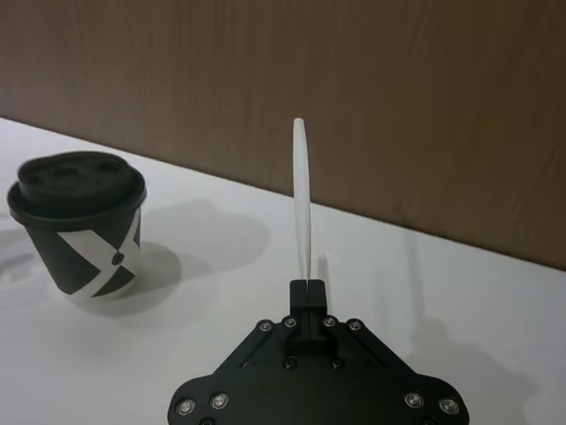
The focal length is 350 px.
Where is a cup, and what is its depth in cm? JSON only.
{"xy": [77, 201], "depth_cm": 21.3}
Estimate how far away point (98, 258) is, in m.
0.24
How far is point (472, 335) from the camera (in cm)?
27.1
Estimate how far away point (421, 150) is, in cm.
38.8
